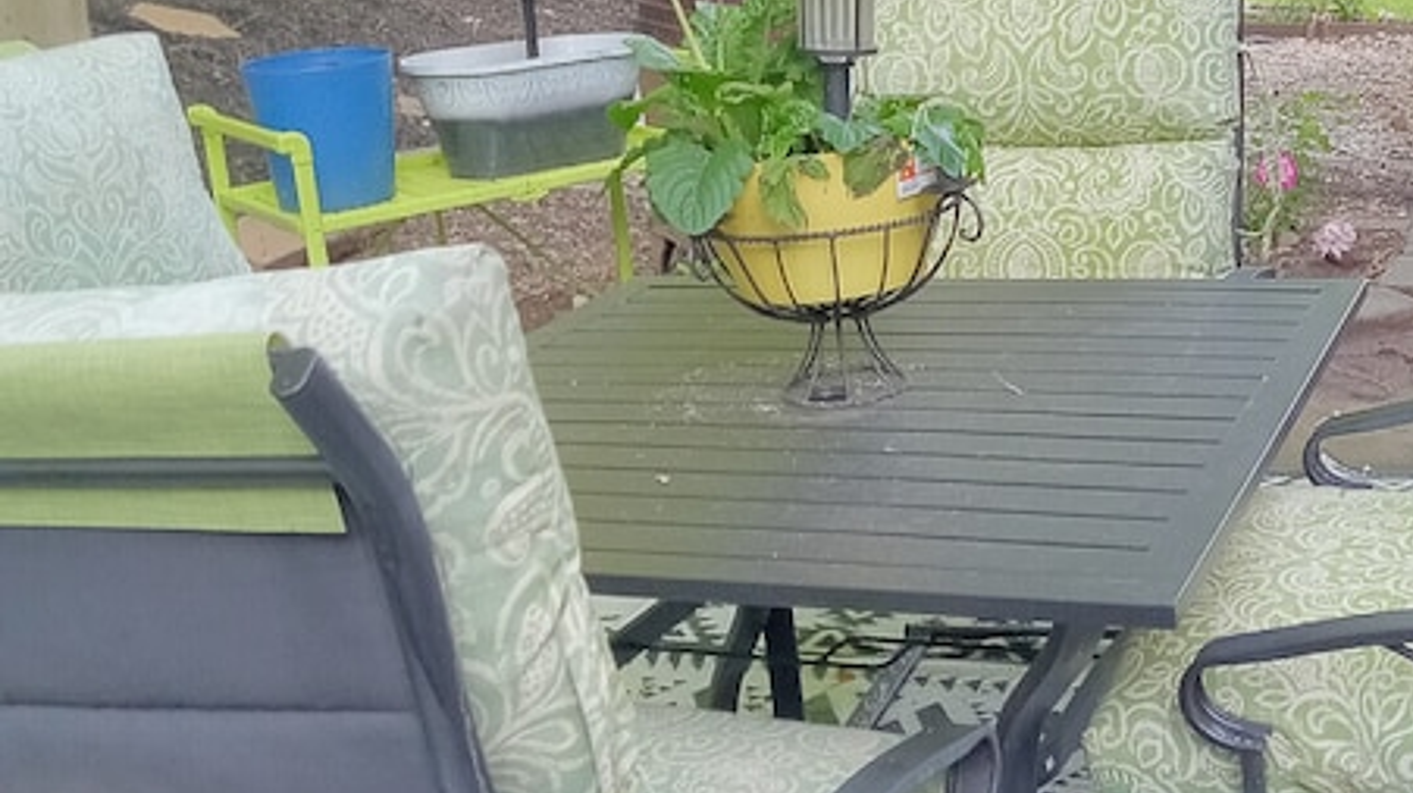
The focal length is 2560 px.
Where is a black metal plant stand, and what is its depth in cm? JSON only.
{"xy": [838, 289], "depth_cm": 270.2}
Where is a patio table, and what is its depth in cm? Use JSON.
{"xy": [944, 481], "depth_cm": 253.7}
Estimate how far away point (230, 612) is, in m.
1.653
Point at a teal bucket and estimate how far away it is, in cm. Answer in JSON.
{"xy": [330, 120], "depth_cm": 457.9}
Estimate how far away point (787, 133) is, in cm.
261.5
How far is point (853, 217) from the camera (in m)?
2.657
